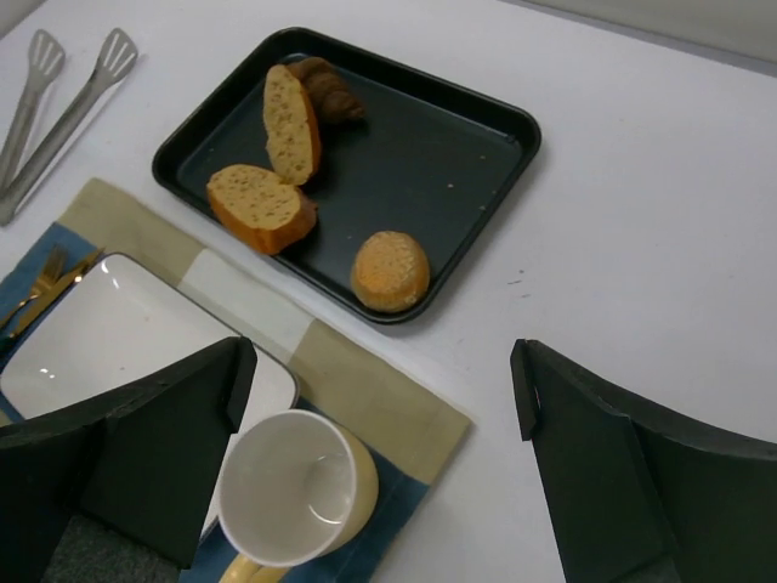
Question: how wide the bread at x=265, y=211 is? In metres, please. Tell me briefly.
Answer: About 0.070 m, judging by the image.

